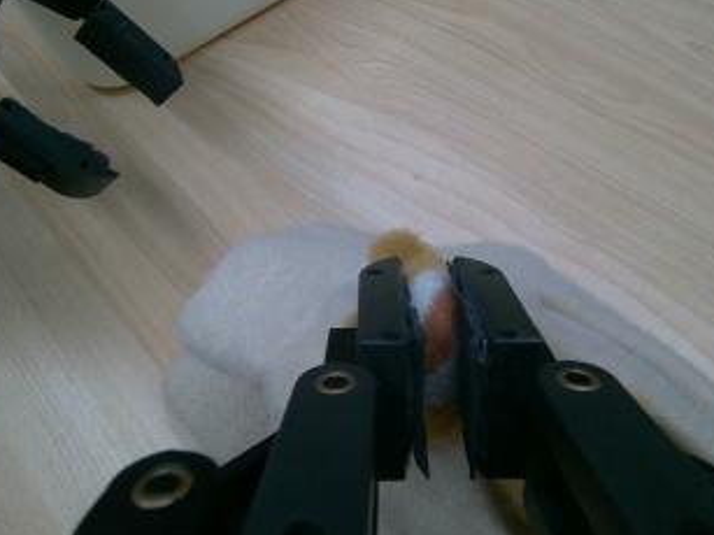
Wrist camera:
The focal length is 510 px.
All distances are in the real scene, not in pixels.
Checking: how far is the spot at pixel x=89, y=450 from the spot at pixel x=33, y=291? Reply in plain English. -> Taking depth into account, the spot at pixel x=89, y=450 and the spot at pixel x=33, y=291 are 8.7 cm apart.
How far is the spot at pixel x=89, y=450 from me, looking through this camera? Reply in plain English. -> In this image, the depth of the spot at pixel x=89, y=450 is roughly 20.5 cm.
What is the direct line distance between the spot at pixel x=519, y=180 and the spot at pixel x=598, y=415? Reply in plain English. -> The 3D distance between the spot at pixel x=519, y=180 and the spot at pixel x=598, y=415 comes to 20.4 cm.
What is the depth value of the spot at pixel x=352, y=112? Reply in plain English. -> The camera is separated from the spot at pixel x=352, y=112 by 28.3 cm.
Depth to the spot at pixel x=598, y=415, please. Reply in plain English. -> Measured from the camera, the spot at pixel x=598, y=415 is 6.1 cm away.
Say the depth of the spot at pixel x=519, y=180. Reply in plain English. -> The camera depth at the spot at pixel x=519, y=180 is 24.9 cm.
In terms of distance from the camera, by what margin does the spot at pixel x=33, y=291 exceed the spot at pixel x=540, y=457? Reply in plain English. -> The front-to-back separation from the spot at pixel x=540, y=457 back to the spot at pixel x=33, y=291 is 17.2 cm.
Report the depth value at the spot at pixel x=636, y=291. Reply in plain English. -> Relative to the camera, the spot at pixel x=636, y=291 sits at a depth of 21.4 cm.
